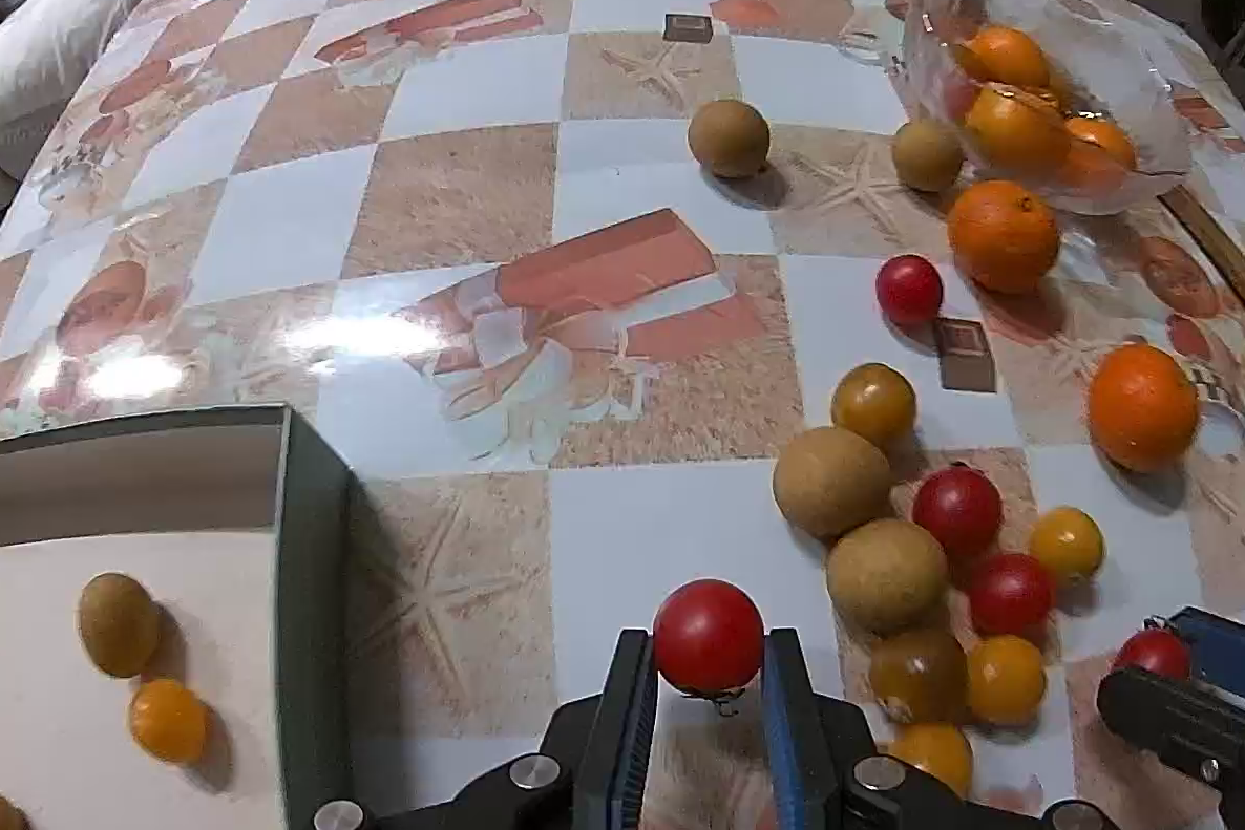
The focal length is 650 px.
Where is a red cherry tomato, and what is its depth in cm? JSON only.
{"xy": [705, 635], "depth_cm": 11.1}
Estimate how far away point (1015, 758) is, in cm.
14.2
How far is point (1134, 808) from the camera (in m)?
0.14
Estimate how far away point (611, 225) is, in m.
0.18
